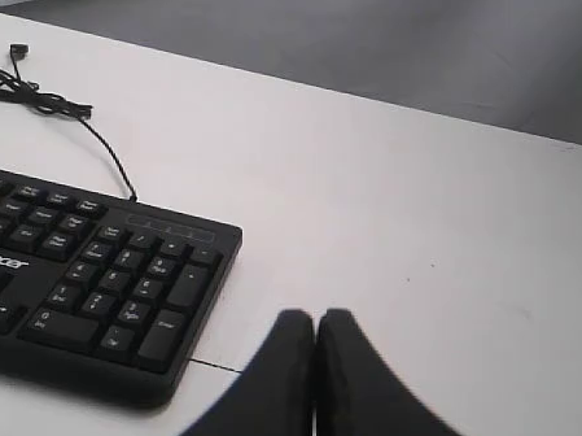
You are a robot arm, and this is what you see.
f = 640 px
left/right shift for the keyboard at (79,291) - left by 118 mm
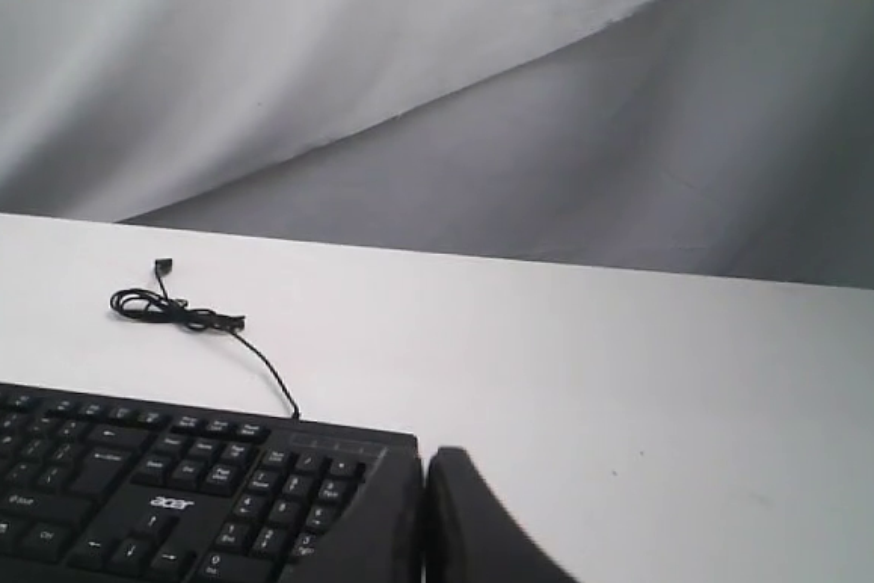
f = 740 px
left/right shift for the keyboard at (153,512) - left by 129 mm
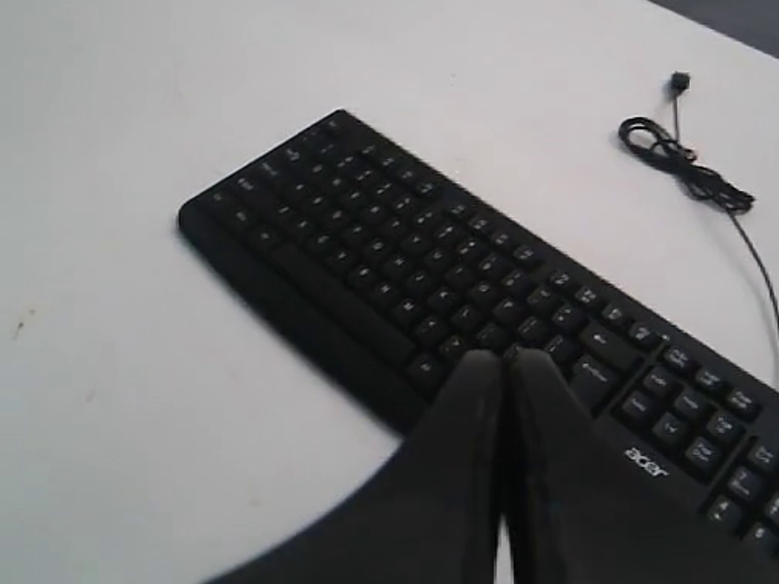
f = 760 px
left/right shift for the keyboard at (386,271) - left by 61 mm
